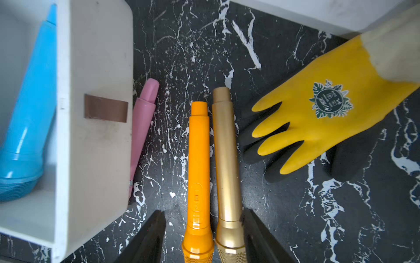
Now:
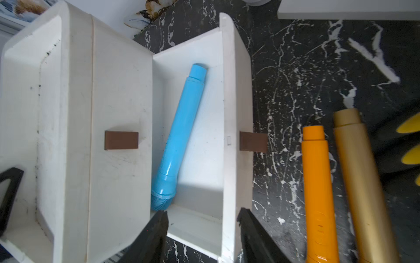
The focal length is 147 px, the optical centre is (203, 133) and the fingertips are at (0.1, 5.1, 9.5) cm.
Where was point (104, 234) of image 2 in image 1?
out of view
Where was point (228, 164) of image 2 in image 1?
[61, 134]
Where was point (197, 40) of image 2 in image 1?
out of view
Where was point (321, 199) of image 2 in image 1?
[197, 171]
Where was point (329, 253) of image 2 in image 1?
[201, 219]
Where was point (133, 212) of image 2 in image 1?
out of view
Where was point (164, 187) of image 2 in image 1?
[14, 168]
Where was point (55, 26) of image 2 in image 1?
out of view
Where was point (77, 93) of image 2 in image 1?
out of view
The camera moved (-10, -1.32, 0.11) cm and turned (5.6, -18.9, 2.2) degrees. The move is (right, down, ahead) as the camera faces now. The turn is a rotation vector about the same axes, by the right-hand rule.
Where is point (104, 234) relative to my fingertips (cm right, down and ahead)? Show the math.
In image 1: out of view, so can't triangulate
Depth ≈ 16.1 cm
Right of the camera ≈ -10.9 cm
Down from the camera ≈ 10.3 cm
Offset = (right, down, depth) − fingertips = (-10.9, 10.3, 16.1) − (0.1, 5.1, 9.5) = (-11.0, 5.2, 6.6) cm
Between the fingers? no
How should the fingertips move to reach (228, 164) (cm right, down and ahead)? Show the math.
In image 1: (61, 134)
Lens distortion: small
Without the rotation = (61, 134) rotated by (-5.6, 18.9, -2.2) degrees = (134, 150)
Parallax in x = 134 − 228 = -94 px
Pixels from centre = 134 − 203 = -69 px
Depth = (focal length × move right − pixels from centre × move ahead) ÷ parallax = (147 × (-10) − (-69) × 0.11) ÷ (-94) = (-1470 − (-7.59)) ÷ (-94) = -1462.41 ÷ (-94) = 15.6 cm
Right of the camera ≈ 2.6 cm
Down from the camera ≈ 3.1 cm
Offset = (right, down, depth) − fingertips = (2.6, 3.1, 15.6) − (0.1, 5.1, 9.5) = (2.5, -2.0, 6.1) cm
Between the fingers? no
